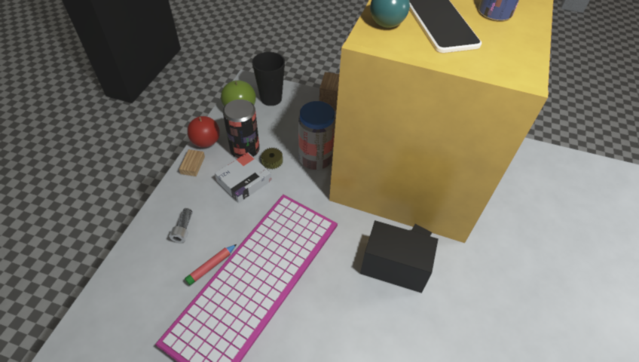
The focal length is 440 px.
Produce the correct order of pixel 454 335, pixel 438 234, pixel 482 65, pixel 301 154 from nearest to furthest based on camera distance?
1. pixel 482 65
2. pixel 454 335
3. pixel 438 234
4. pixel 301 154

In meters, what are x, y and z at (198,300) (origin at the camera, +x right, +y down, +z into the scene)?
(-0.205, 0.203, 0.744)

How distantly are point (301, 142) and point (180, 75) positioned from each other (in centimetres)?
147.2

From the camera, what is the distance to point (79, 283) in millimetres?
1463

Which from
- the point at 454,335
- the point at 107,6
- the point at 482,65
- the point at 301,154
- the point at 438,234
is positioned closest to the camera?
the point at 482,65

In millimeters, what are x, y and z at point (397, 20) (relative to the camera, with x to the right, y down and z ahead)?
(111, -227, 621)

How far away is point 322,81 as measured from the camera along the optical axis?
104.1cm

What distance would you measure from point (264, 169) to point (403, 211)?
0.298m

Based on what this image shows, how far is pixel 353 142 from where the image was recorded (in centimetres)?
74.8

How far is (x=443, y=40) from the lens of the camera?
0.620 meters

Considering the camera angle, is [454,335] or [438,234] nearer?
[454,335]

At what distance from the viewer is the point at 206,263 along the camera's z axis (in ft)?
2.582

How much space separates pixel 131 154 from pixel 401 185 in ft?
4.583

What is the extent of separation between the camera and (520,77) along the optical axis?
58.6cm

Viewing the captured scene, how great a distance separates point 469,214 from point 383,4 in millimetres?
393

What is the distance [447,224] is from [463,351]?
0.737ft

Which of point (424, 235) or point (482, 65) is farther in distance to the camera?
point (424, 235)

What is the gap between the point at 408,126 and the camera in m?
0.679

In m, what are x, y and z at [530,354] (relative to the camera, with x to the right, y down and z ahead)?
(0.347, 0.285, 0.721)

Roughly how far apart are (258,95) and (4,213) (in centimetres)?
119.4

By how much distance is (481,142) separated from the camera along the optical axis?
652 millimetres

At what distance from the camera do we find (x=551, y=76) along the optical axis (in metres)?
2.230
